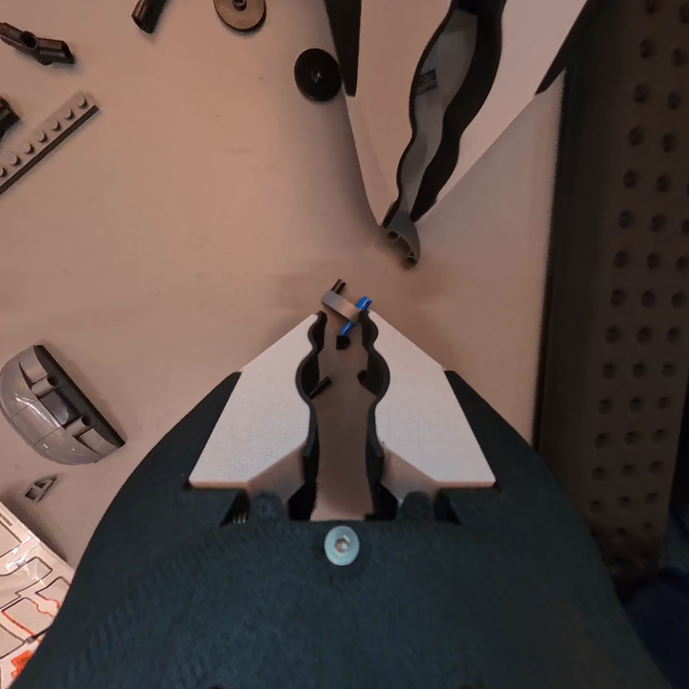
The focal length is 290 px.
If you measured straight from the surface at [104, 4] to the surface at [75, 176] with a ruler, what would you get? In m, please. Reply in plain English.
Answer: Measured point to point, the surface at [104, 4] and the surface at [75, 176] are 0.079 meters apart.
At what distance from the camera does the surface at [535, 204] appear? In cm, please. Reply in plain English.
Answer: The surface at [535, 204] has a depth from the camera of 17.8 centimeters.
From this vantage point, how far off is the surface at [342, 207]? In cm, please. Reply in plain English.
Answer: The camera is separated from the surface at [342, 207] by 16.1 centimeters.
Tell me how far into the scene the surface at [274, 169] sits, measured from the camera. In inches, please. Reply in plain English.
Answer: The camera sees the surface at [274, 169] at a depth of 6.0 inches.
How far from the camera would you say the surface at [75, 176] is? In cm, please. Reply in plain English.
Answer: Measured from the camera, the surface at [75, 176] is 14.0 centimeters away.
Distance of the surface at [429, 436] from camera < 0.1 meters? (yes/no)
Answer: yes
